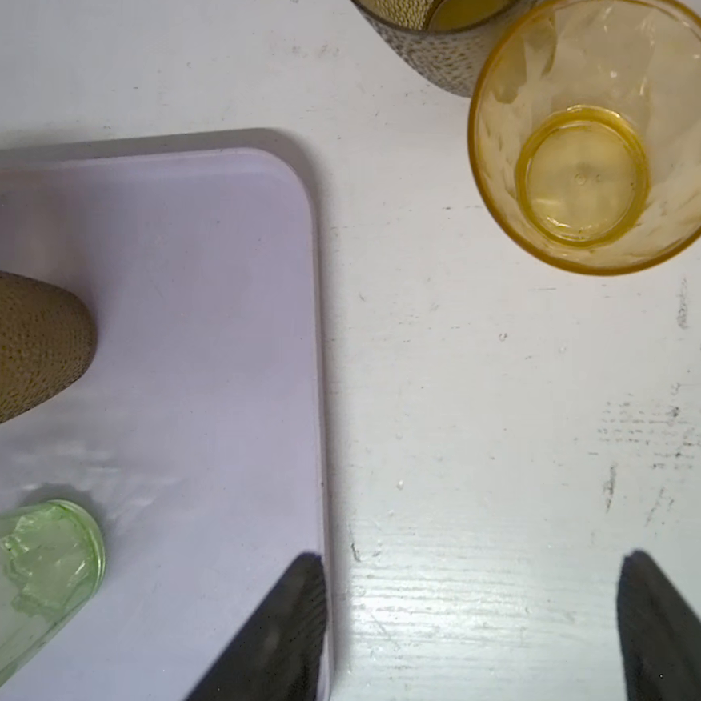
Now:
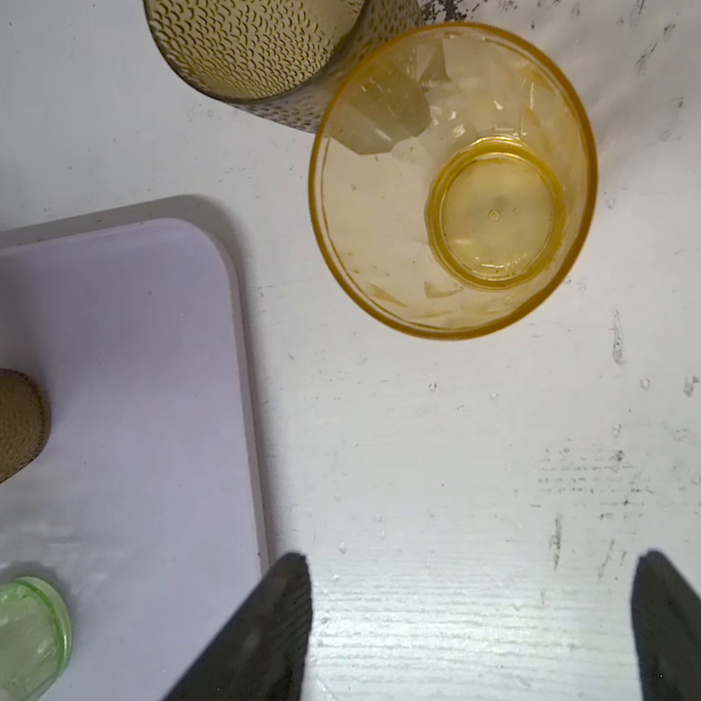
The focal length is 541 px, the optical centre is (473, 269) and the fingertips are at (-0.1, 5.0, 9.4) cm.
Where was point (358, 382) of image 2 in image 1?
[428, 327]
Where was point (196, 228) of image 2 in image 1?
[280, 162]
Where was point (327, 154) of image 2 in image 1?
[483, 93]
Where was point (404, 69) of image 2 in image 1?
[558, 24]
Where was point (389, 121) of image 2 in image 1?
[522, 74]
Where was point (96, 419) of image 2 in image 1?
[146, 346]
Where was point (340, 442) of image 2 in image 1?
[406, 384]
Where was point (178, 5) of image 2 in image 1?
out of view
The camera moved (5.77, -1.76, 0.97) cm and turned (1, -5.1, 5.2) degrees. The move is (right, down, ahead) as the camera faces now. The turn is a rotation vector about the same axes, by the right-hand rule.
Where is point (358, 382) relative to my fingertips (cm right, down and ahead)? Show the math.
Same point in image 1: (428, 327)
Lens distortion: small
Without the rotation = (428, 327) rotated by (-1, 5.1, -5.2) degrees = (482, 338)
Disparity in x = 482 - 358 = 124 px
Pixels from centre = 482 - 473 = 9 px
Depth = (focal length × move right - pixels from centre × move ahead) / disparity = (541 × 5.77 - 9 × 0.97) / 124 = (3121.57 - 8.73) / 124 = 3112.84 / 124 = 25.1 cm
Right of the camera ≈ -5.4 cm
Down from the camera ≈ 4.9 cm
Offset = (right, down, depth) - fingertips = (-5.4, 4.9, 25.1) - (-0.1, 5.0, 9.4) = (-5.3, -0.1, 15.7) cm
Would the fingertips close on that exact spot? no
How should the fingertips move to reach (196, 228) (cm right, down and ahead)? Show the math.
Same point in image 1: (280, 162)
Lens distortion: small
Without the rotation = (280, 162) rotated by (-1, 5.1, -5.2) degrees = (325, 190)
Disparity in x = 325 - 196 = 129 px
Pixels from centre = 325 - 473 = -148 px
Depth = (focal length × move right - pixels from centre × move ahead) / disparity = (541 × 5.77 - (-148) × 0.97) / 129 = (3121.57 - (-143.56)) / 129 = 3265.13 / 129 = 25.3 cm
Right of the camera = (x - centre x) × depth / focal length = (196 - 473) × 25.3 / 541 = -13.0 cm
Down from the camera = (y - centre y) × depth / focal length = (228 - 269) × 25.3 / 541 = -1.9 cm
Offset = (right, down, depth) - fingertips = (-13.0, -1.9, 25.3) - (-0.1, 5.0, 9.4) = (-12.9, -6.9, 15.9) cm
Would the fingertips close on that exact spot? no
